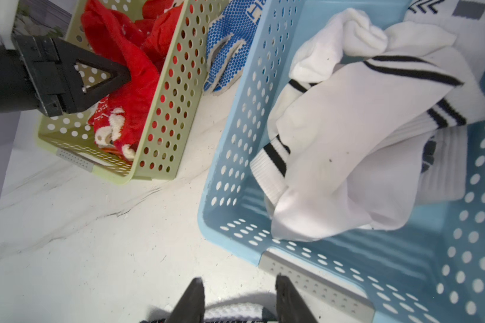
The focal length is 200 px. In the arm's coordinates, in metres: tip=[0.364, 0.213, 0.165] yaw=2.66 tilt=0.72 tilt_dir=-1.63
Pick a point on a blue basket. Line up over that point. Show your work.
Blue basket: at (419, 277)
Where the gripper would land: (267, 259)
Gap right in the image ≈ 0.126 m
Gap up in the image ≈ -0.020 m
Image right, in the arm's axes = (cos(yaw), sin(yaw)) = (cos(2.66), sin(2.66)) = (-0.886, 0.463)
Image up, in the arm's axes = (-sin(yaw), cos(yaw)) = (-0.463, -0.886)
Move = gap right × image right + gap up × image up = 0.126 × (-0.886, 0.463) + (-0.020) × (-0.463, -0.886) = (-0.102, 0.076) m
Goal = tip + move = (0.364, 0.213) + (-0.102, 0.076) = (0.262, 0.289) m
Distance to move = √((-0.102)² + 0.076²) = 0.127 m
Already lined up (within 0.02 m)? 0.127 ≥ 0.02, so no
